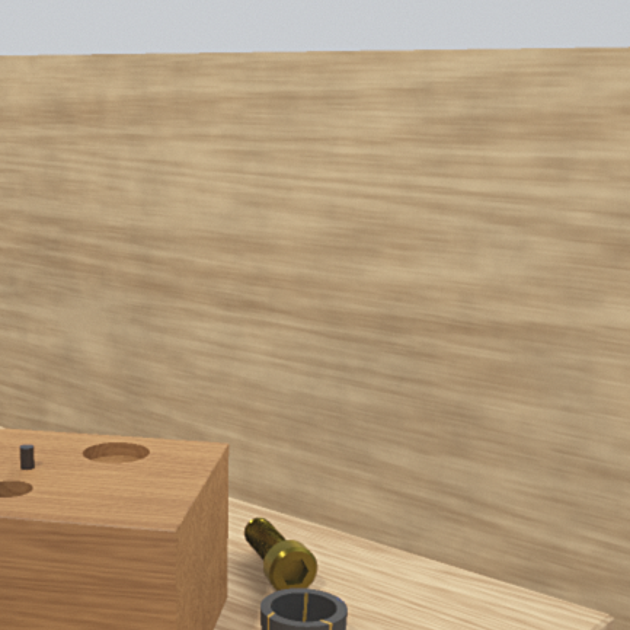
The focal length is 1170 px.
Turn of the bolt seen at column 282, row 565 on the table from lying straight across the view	68 deg
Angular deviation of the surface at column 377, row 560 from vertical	90 deg
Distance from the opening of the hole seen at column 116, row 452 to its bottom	7mm
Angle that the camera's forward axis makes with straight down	79 deg
